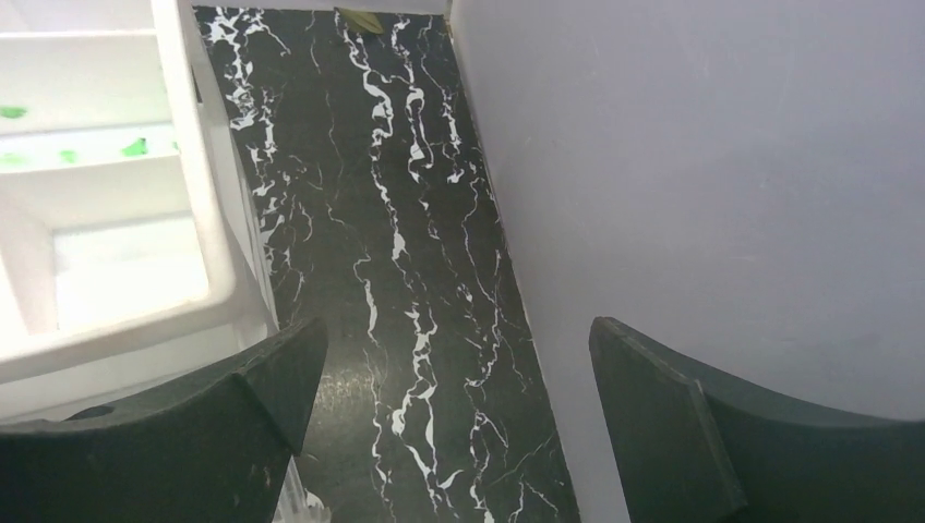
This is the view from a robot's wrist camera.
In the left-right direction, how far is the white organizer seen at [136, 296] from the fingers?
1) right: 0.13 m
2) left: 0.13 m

2)

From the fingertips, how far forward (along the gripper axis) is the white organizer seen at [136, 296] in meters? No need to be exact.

0.03 m

